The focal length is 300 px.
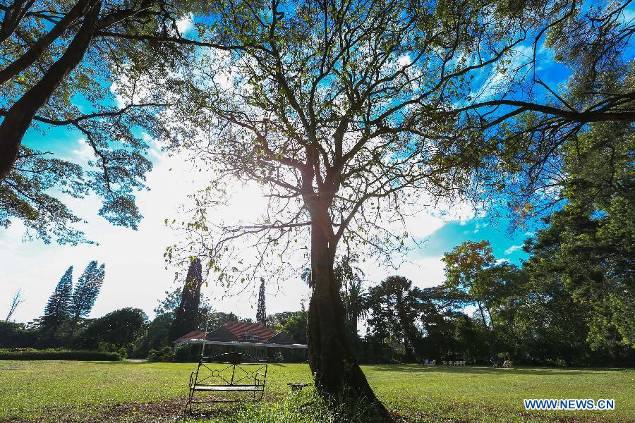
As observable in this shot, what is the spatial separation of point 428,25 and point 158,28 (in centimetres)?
682

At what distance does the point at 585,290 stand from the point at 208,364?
92.7 feet

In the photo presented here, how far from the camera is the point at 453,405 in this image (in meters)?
7.94

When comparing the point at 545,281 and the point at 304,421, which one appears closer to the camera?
the point at 304,421

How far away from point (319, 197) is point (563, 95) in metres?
6.57

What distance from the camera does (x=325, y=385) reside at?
6461 millimetres

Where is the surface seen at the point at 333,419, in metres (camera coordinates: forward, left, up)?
(4.91, -0.26, -3.39)

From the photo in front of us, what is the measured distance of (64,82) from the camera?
935 centimetres

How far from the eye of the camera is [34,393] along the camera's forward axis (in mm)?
8281

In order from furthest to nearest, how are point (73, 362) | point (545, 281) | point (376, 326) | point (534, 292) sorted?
point (376, 326), point (534, 292), point (73, 362), point (545, 281)

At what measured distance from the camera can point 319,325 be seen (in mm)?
7203

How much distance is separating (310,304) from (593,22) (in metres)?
8.53

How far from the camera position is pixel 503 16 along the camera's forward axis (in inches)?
235

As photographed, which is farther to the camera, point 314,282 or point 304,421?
point 314,282

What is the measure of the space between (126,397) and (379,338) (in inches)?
1498

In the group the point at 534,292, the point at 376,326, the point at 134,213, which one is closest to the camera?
the point at 134,213

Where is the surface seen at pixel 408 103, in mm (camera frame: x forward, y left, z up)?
(6270, -1882, 2248)

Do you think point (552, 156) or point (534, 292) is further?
point (534, 292)

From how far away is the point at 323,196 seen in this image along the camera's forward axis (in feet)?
25.2

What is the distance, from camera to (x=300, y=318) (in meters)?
46.7

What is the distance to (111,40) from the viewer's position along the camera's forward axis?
845 centimetres

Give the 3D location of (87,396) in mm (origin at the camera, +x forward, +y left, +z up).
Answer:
(7965, 6055, -4883)

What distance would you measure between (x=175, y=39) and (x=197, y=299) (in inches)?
1740
